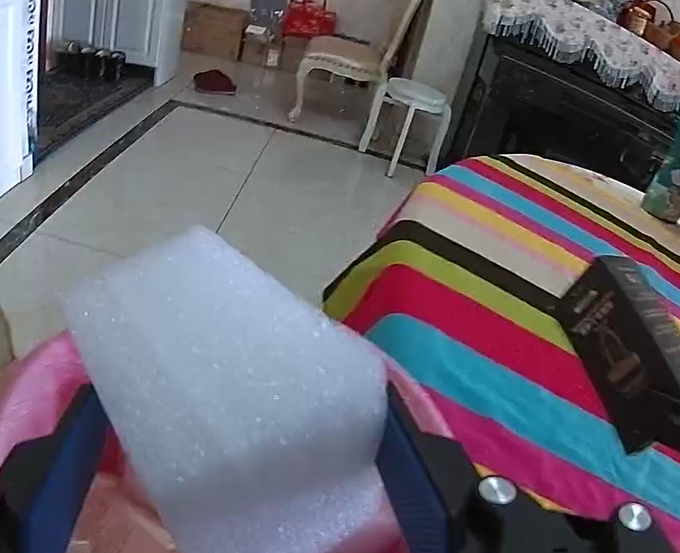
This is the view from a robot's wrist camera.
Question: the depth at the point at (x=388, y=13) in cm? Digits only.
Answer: 367.6

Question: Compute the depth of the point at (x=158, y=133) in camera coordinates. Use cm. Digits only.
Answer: 230.8

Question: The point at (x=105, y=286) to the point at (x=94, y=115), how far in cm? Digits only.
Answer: 260.5

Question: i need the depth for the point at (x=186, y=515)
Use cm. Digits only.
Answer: 8.6

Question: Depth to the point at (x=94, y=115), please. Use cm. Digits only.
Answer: 229.0

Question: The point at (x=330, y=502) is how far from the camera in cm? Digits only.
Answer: 10.4

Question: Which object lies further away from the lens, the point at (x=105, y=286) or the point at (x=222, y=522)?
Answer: point at (x=105, y=286)

